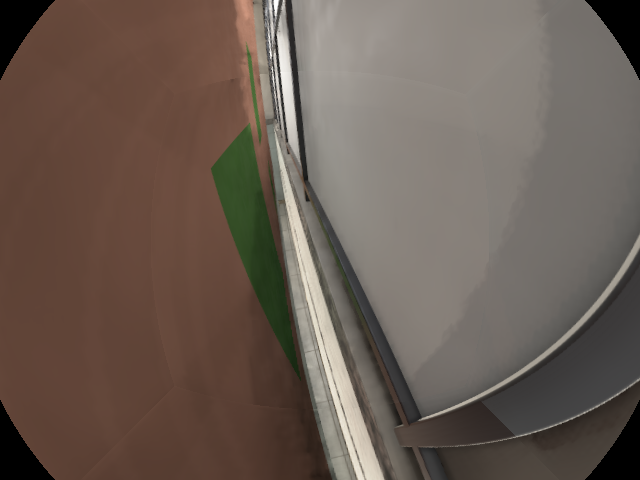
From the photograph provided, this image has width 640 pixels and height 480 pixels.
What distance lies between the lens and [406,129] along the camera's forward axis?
8.1 centimetres

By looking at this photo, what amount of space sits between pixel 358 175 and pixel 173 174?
0.397 feet

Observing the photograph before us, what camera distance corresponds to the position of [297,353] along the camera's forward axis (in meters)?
0.495

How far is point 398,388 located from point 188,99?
0.726 ft

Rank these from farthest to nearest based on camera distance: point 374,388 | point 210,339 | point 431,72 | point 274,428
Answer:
point 374,388 → point 274,428 → point 210,339 → point 431,72

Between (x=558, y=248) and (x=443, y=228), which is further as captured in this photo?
(x=443, y=228)

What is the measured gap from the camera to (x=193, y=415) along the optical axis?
43 millimetres

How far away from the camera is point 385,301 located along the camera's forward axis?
0.476 ft

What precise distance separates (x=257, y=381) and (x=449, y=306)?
12.6 centimetres

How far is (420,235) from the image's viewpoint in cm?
9.0

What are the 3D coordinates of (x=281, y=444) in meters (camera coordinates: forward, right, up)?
(0.110, -0.029, -0.155)

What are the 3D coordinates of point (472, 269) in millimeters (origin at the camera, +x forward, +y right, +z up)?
(60, 52, -10)

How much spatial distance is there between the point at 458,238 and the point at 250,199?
261 mm

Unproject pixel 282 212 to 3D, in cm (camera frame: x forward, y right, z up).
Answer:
(304.4, -53.8, 39.4)

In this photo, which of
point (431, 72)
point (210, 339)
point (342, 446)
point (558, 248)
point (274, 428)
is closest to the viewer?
point (558, 248)

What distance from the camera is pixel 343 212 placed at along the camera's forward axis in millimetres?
213

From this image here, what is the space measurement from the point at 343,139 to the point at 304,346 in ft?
5.148

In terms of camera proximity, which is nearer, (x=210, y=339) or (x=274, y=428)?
(x=210, y=339)

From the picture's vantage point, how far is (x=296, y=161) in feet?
1.731

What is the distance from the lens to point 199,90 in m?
0.099

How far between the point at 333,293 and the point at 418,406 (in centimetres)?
16.5

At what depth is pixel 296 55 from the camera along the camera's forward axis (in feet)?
0.877
